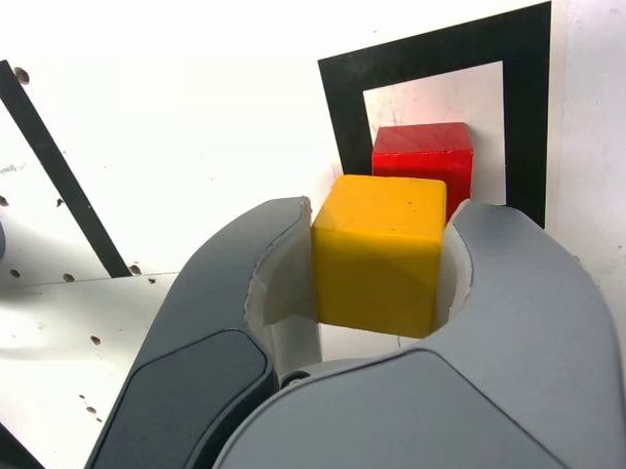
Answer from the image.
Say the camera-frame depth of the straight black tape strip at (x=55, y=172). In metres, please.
about 0.255 metres

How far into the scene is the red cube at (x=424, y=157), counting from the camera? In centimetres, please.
about 16.1 centimetres

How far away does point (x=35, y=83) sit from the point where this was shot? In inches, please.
about 8.8 inches

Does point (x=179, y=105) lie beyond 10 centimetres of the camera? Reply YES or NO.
YES

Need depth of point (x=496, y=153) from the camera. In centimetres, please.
about 19.3 centimetres

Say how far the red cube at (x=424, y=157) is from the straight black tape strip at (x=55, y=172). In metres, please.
about 0.230 metres

